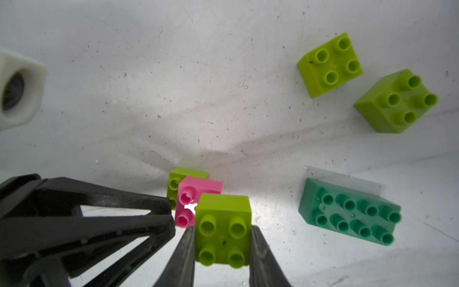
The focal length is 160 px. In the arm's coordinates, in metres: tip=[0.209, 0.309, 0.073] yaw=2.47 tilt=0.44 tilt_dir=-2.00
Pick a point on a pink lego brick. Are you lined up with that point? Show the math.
Pink lego brick: pixel (193, 186)
Spot straight below the gripper: (225, 234)
Gap right in the image ≈ -0.026 m
Gap up in the image ≈ 0.020 m
Image right, in the arm's axes = (cos(yaw), sin(yaw)) = (cos(2.47), sin(2.47)) = (-0.783, 0.622)
Image up, in the arm's axes = (-sin(yaw), cos(yaw)) = (-0.622, -0.783)
Move = gap right × image right + gap up × image up = -0.026 × (-0.783, 0.622) + 0.020 × (-0.622, -0.783) = (0.008, -0.032) m
New position = tip + move = (0.209, 0.309) + (0.008, -0.032) = (0.217, 0.277) m
Distance to move = √(0.008² + (-0.032)²) = 0.033 m
Lined up (within 0.02 m)? 0.033 ≥ 0.02, so no
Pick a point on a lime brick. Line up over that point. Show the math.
Lime brick: pixel (223, 212)
Spot straight below the gripper: (225, 234)
Gap right in the image ≈ 0.000 m
Gap up in the image ≈ 0.015 m
Image right, in the arm's axes = (cos(yaw), sin(yaw)) = (cos(2.47), sin(2.47)) = (-0.783, 0.622)
Image up, in the arm's axes = (-sin(yaw), cos(yaw)) = (-0.622, -0.783)
Move = gap right × image right + gap up × image up = 0.000 × (-0.783, 0.622) + 0.015 × (-0.622, -0.783) = (-0.009, -0.012) m
New position = tip + move = (0.209, 0.309) + (-0.009, -0.012) = (0.200, 0.297) m
Distance to move = √((-0.009)² + (-0.012)²) = 0.015 m
Lined up before moving (within 0.02 m)? 0.015 < 0.02, so yes
